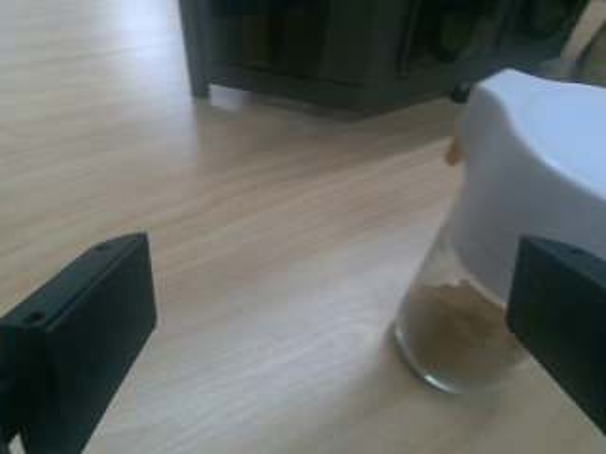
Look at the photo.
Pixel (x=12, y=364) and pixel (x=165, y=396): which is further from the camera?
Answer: pixel (x=165, y=396)
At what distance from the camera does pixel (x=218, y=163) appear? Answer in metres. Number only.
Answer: 0.267
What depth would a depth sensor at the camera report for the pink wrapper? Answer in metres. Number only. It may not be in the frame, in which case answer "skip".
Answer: skip
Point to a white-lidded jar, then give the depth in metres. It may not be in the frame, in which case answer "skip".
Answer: (x=548, y=227), 0.098 meters
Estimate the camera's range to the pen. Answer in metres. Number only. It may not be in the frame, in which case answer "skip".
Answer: skip
